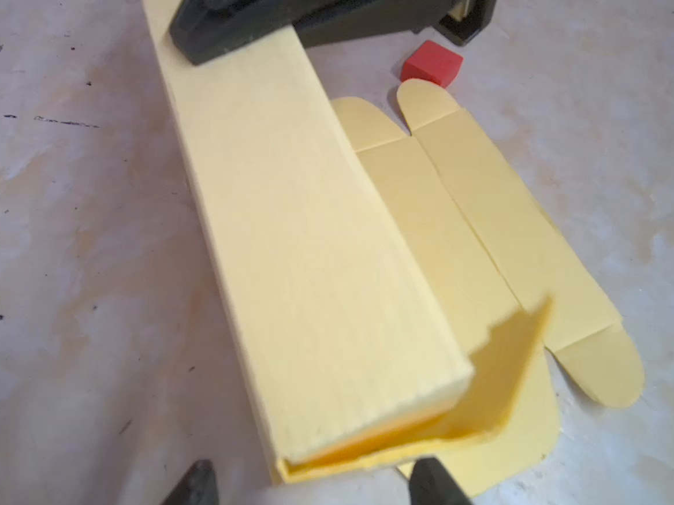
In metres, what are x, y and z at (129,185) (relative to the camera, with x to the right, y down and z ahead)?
(-0.121, -0.036, 0.221)

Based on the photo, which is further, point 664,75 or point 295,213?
point 664,75

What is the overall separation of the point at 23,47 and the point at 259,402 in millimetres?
333

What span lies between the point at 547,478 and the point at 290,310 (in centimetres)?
15.8

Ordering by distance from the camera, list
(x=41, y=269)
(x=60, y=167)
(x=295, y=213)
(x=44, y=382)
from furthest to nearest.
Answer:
(x=60, y=167) → (x=41, y=269) → (x=44, y=382) → (x=295, y=213)

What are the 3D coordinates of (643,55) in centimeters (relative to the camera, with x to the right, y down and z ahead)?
(23.4, -14.1, 31.7)

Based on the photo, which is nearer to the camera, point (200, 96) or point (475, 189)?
point (200, 96)

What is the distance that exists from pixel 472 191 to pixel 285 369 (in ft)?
0.644

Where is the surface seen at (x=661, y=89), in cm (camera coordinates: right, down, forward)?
(23.3, -11.0, 29.9)

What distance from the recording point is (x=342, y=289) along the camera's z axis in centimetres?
7.6

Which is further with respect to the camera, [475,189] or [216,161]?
[475,189]

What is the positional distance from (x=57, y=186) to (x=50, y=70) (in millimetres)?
100

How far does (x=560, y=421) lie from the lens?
0.594ft

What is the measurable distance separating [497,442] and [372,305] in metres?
0.137

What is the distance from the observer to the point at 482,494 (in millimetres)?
165

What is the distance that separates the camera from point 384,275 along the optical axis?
0.250 feet

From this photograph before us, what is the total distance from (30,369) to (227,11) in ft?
0.556

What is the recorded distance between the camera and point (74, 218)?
0.680 feet

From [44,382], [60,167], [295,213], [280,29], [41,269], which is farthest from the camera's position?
[60,167]

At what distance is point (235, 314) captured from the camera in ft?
0.250

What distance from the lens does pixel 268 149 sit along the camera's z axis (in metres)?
0.093

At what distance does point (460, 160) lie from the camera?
0.813 ft

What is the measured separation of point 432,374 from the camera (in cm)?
6.8
